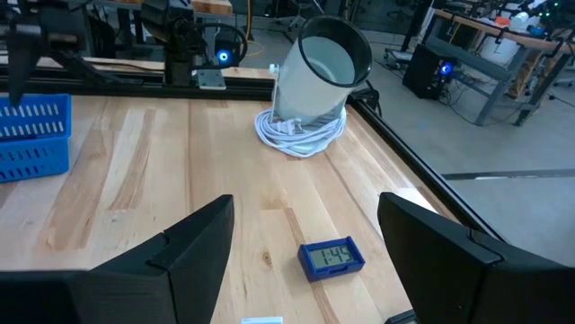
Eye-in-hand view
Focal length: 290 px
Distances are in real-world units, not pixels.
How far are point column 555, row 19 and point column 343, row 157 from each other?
130.8 inches

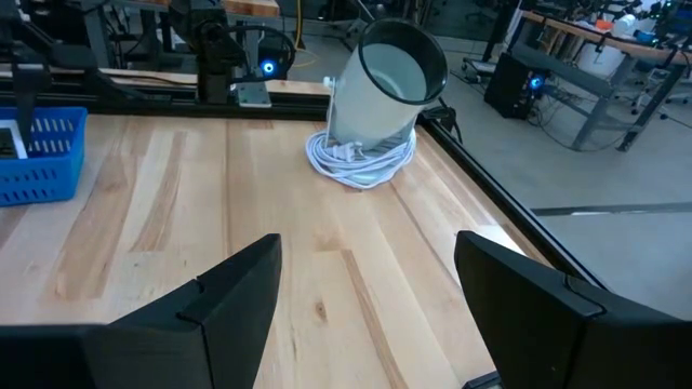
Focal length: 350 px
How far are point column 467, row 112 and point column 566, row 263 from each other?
121.9 inches

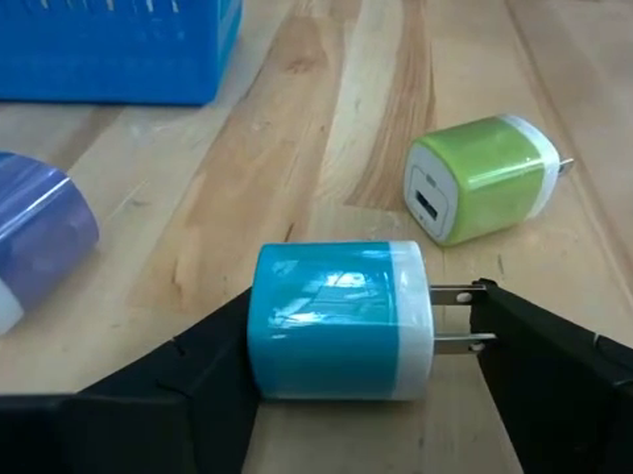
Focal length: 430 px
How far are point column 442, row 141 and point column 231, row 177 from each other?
2.9 inches

